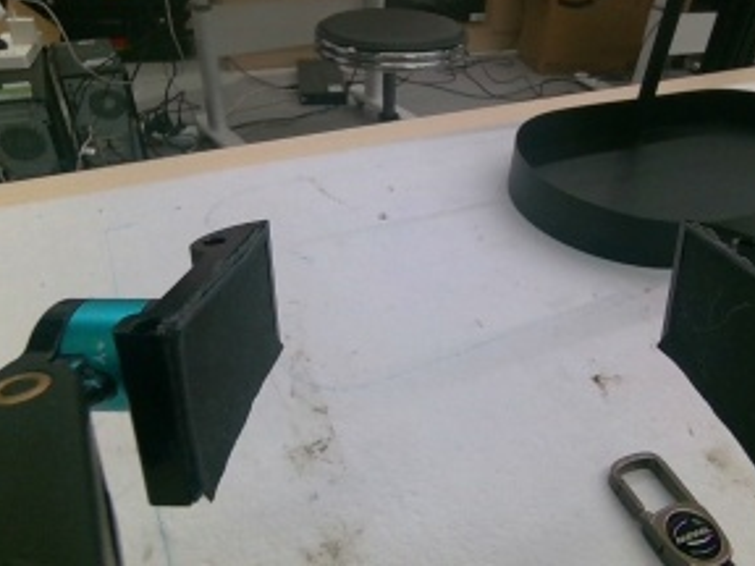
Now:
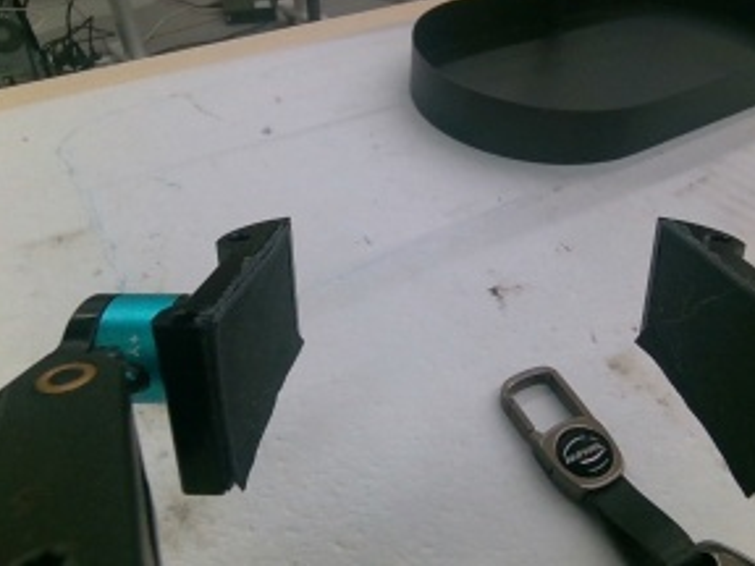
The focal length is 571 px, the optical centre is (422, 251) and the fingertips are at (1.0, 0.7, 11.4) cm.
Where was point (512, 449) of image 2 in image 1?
[623, 525]
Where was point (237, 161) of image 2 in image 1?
[359, 241]
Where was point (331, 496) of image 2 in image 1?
[462, 550]
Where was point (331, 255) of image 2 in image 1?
[448, 334]
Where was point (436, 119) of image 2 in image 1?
[533, 217]
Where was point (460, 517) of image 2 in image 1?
out of view
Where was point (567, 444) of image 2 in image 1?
[676, 525]
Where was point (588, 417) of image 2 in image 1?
[694, 503]
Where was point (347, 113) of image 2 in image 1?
[453, 206]
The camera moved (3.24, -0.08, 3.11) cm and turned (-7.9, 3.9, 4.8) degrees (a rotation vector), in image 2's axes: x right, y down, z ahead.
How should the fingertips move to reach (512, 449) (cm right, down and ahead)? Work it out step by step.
In image 1: (623, 525)
Lens distortion: small
With the camera's turn undone = (623, 525) rotated by (7.9, -3.9, -4.8) degrees = (589, 414)
Parallax in x = 589 − 512 = 77 px
Pixels from centre = 589 − 422 = 167 px
Depth = (focal length × move right − pixels from centre × move ahead) ÷ parallax = (571 × 3.24 − 167 × 3.11) ÷ 77 = (1850.04 − 519.37) ÷ 77 = 1330.67 ÷ 77 = 17.3 cm
Right of the camera = (x − centre x) × depth ÷ focal length = (512 − 422) × 17.3 ÷ 571 = 2.7 cm
Down from the camera = (y − centre y) × depth ÷ focal length = (449 − 251) × 17.3 ÷ 571 = 6.0 cm
From the fingertips = (right, down, depth) − fingertips = (2.7, 6.0, 17.3) − (1.0, 0.7, 11.4) = (1.7, 5.3, 5.9) cm
Would the fingertips close on that exact spot? no
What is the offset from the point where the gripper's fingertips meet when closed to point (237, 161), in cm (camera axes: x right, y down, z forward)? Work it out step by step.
In image 1: (359, 241)
Lens distortion: small
With the camera's turn undone = (359, 241) rotated by (7.9, -3.9, -4.8) degrees = (314, 168)
Parallax in x = 314 − 237 = 77 px
Pixels from centre = 314 − 422 = -108 px
Depth = (focal length × move right − pixels from centre × move ahead) ÷ parallax = (571 × 3.24 − (-108) × 3.11) ÷ 77 = (1850.04 − (-335.88)) ÷ 77 = 2185.92 ÷ 77 = 28.4 cm
Right of the camera = (x − centre x) × depth ÷ focal length = (237 − 422) × 28.4 ÷ 571 = -9.2 cm
Down from the camera = (y − centre y) × depth ÷ focal length = (161 − 251) × 28.4 ÷ 571 = -4.5 cm
From the fingertips = (right, down, depth) − fingertips = (-9.2, -4.5, 28.4) − (1.0, 0.7, 11.4) = (-10.2, -5.2, 17.0) cm
Would the fingertips close on that exact spot? no
